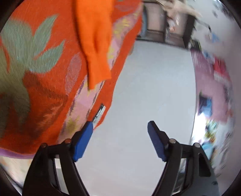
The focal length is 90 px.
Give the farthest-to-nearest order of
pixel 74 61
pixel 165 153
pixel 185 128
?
1. pixel 185 128
2. pixel 74 61
3. pixel 165 153

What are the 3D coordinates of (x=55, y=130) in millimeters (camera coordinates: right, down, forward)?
(-83, 40, 92)

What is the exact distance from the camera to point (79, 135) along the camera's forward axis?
0.086 metres

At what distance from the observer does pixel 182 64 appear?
0.824 meters

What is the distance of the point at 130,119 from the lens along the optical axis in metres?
0.763

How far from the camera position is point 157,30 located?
3.283 feet

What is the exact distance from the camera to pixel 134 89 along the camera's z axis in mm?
855

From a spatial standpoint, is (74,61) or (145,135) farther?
(145,135)

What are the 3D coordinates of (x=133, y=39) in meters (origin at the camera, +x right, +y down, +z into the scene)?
(0.053, -0.232, 0.301)

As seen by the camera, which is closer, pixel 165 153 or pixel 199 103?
pixel 165 153

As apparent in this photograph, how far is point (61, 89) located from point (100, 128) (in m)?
0.760

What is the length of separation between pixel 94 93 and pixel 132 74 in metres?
0.811

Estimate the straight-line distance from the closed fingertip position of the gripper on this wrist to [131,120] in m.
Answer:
0.652

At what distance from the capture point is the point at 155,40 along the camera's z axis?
1.040m

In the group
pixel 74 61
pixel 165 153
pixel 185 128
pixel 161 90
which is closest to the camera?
pixel 165 153

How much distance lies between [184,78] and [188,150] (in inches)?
37.70

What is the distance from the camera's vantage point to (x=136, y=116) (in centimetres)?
76.1

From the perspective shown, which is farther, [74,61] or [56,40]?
[74,61]

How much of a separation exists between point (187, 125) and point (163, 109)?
271mm

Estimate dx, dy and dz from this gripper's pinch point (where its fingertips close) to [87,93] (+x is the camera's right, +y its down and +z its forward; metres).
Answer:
(-0.056, -0.045, 0.017)

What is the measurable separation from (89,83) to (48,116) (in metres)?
0.083

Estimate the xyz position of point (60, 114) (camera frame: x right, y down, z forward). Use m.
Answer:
(-0.076, 0.020, 0.098)

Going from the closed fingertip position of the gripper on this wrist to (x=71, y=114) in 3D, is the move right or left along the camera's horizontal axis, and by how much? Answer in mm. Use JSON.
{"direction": "left", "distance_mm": 72}

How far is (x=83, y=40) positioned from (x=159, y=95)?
0.793 m

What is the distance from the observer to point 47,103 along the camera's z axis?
0.077 m

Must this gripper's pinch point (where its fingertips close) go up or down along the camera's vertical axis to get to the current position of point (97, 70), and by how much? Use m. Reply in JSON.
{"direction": "up", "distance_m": 0.084}

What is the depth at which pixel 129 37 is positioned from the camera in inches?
10.07
